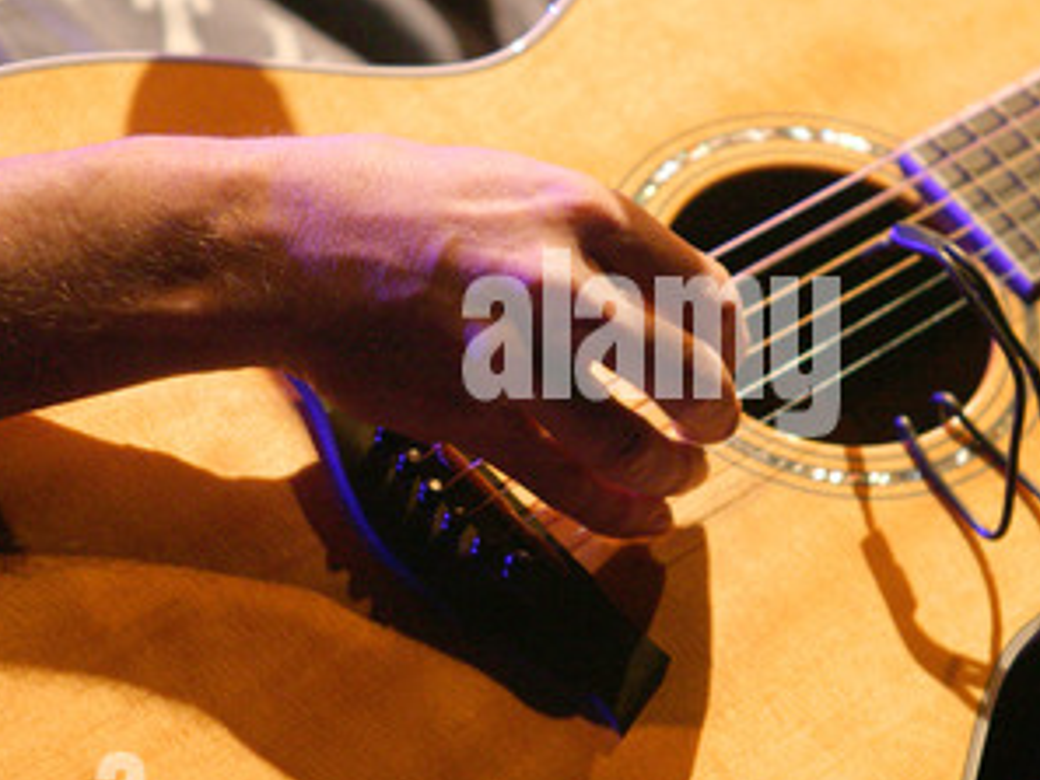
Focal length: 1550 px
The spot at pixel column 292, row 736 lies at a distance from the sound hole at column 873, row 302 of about 242 mm.
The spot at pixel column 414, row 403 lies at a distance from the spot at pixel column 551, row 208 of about 61 mm.
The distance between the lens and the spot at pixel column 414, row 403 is 393 mm.
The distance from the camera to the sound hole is 520 mm.
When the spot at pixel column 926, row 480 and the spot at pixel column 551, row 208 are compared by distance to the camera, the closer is the spot at pixel column 551, row 208.
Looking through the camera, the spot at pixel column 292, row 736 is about 383 mm away.
